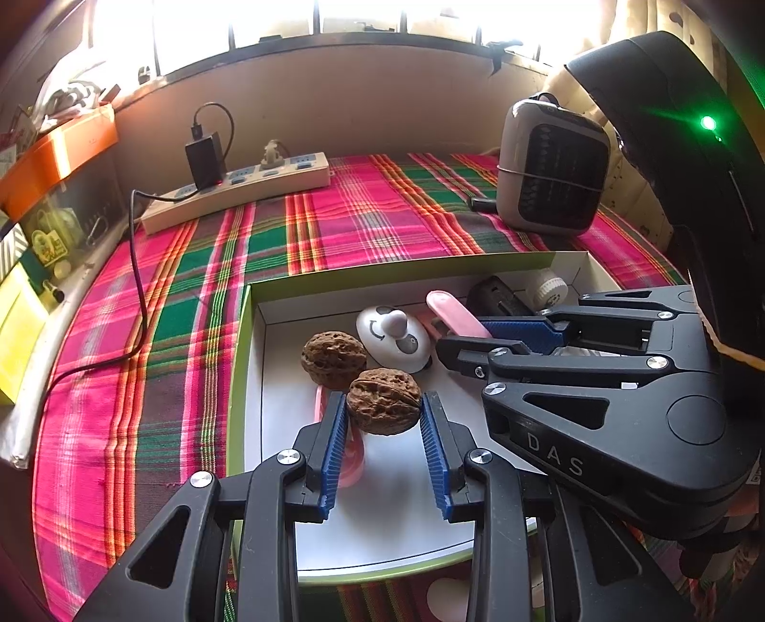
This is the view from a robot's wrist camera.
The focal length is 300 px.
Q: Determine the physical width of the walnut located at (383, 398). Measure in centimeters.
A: Best guess: 2.9 cm.
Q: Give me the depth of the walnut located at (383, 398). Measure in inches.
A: The camera is 4.3 in from the walnut located at (383, 398).
